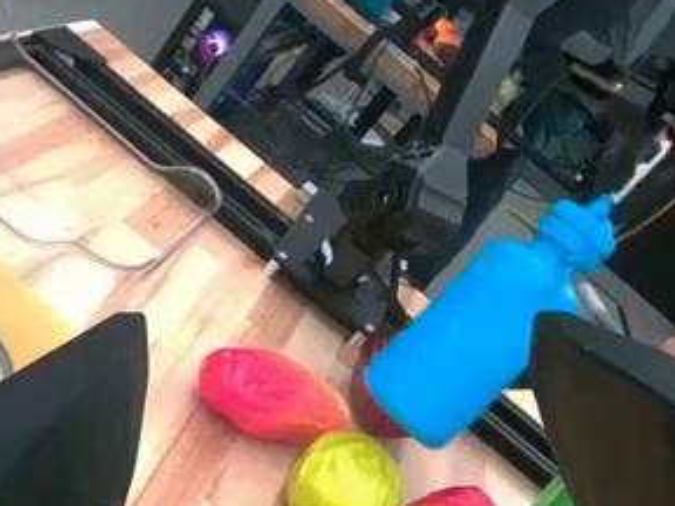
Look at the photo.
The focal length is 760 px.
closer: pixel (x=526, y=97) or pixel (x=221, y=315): pixel (x=221, y=315)
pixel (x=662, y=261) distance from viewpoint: 4893 millimetres
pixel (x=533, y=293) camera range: 484 millimetres
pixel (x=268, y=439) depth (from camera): 546 millimetres
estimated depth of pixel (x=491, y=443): 783 millimetres
